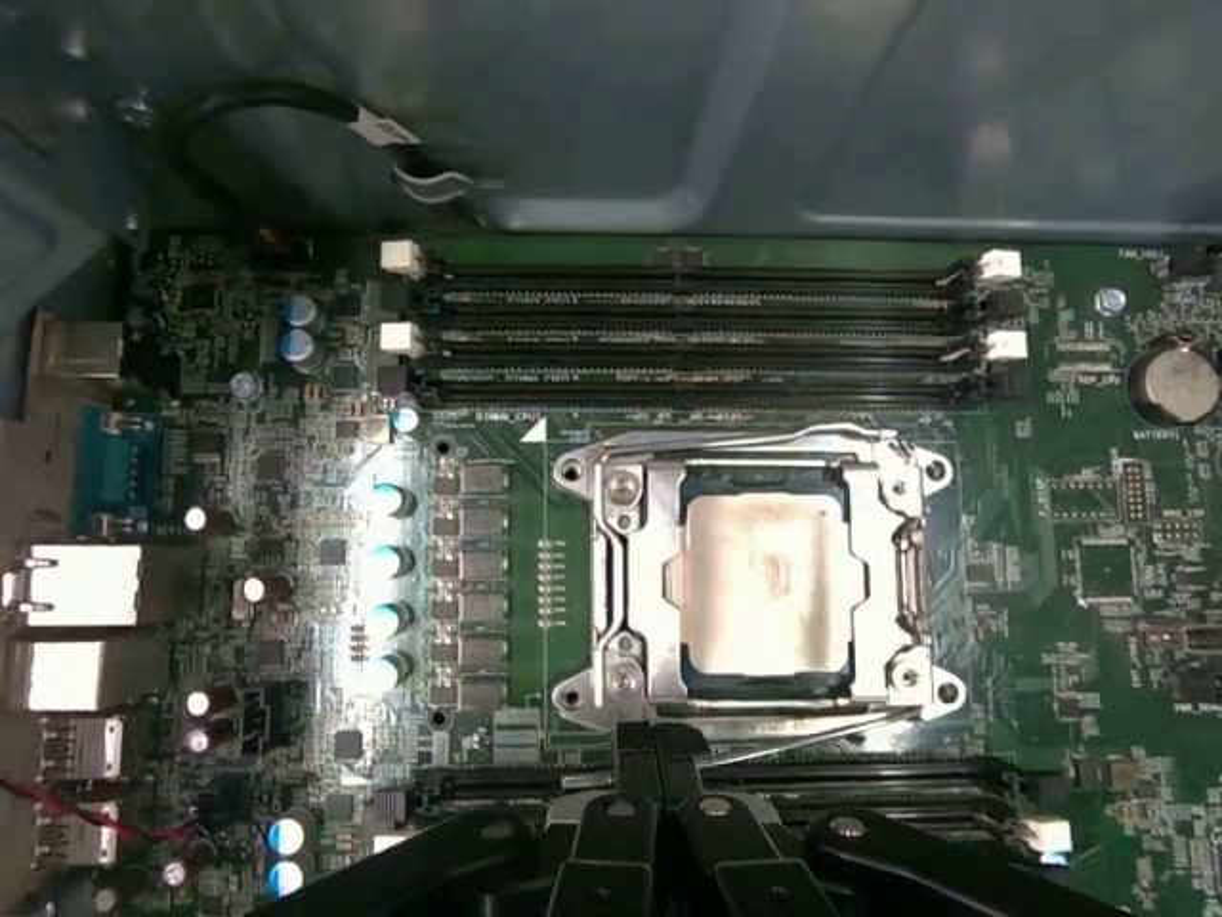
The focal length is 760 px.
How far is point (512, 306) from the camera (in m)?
0.193
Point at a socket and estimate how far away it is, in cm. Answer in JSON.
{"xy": [745, 446], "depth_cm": 19.3}
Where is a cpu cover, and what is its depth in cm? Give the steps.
Position in the image: (659, 575)
Edge pixels: (592, 600), (922, 586)
Apparent size = sqrt((922 - 592)^2 + (600 - 586)^2) = 330 px
Actual size: about 8.2 cm
Distance from the camera = focal length * actual size / apparent size = 760 * 8.2 / 330 = 18.9 cm
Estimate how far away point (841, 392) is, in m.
0.196
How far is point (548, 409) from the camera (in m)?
0.193
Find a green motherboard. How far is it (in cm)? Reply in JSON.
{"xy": [1070, 575], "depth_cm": 19.5}
